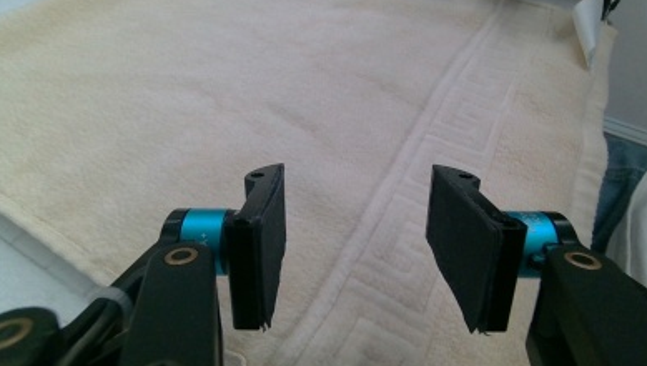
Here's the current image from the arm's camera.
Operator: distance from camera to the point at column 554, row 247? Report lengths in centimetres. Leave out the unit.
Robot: 7.1
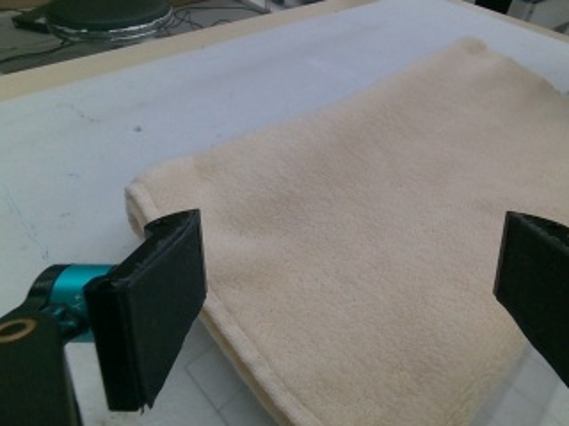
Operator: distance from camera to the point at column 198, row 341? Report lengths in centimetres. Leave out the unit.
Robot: 17.4
